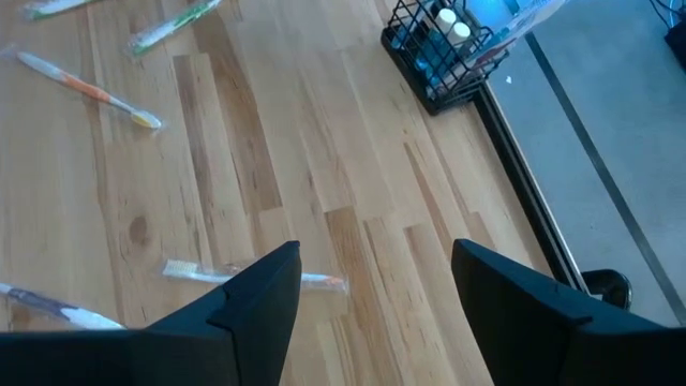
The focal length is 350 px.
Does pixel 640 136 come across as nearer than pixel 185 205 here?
No

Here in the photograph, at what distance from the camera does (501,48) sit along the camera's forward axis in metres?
0.404

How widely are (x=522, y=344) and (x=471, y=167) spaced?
1.464ft

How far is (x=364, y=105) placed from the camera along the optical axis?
487 millimetres

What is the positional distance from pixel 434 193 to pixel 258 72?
0.940ft

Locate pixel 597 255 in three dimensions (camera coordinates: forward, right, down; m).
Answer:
(1.526, 1.102, 0.279)

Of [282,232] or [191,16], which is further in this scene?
[191,16]

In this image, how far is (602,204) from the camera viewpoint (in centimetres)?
163.9

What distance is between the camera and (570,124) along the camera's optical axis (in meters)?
1.778

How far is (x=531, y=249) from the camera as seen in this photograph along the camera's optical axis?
0.468m

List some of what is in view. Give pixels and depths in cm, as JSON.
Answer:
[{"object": "black rack", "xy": [450, 48], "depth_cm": 44.0}]

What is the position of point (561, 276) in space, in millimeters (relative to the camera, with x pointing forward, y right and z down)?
(457, 281, 110)

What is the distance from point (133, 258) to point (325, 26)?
1.327ft

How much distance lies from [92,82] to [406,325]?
468mm

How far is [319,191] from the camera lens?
1.405ft

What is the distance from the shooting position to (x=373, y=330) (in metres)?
0.386

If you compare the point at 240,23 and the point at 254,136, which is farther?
the point at 240,23

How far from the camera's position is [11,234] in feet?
1.112
